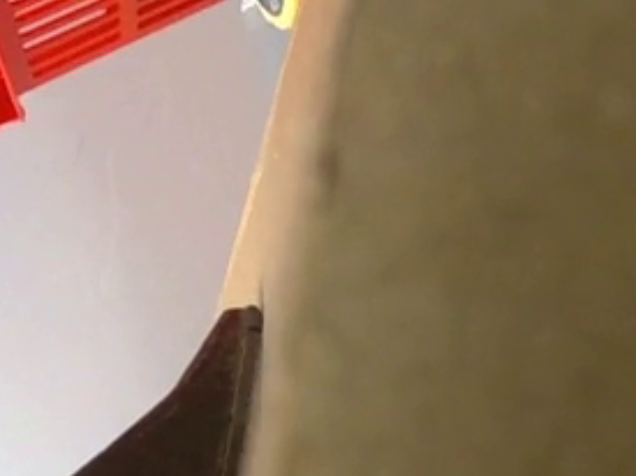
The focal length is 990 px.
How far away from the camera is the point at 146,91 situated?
81.6 centimetres

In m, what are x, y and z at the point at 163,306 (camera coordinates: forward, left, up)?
(0.800, 0.126, -0.055)

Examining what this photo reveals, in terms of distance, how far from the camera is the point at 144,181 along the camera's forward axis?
0.808m

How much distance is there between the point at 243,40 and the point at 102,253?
0.703 ft

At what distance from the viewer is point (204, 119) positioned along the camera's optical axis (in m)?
0.822

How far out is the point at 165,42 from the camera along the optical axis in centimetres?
82.4

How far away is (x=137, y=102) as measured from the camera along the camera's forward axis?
81.4cm

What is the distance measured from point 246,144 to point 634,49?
0.775m

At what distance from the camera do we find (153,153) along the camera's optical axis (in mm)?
811

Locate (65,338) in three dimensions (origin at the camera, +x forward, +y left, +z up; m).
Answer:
(0.783, 0.201, -0.080)

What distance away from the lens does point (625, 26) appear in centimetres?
5.8

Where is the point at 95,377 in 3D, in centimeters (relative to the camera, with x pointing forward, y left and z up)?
(78.4, 17.7, -11.1)

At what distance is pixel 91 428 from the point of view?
2.558ft

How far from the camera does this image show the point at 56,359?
0.781 m
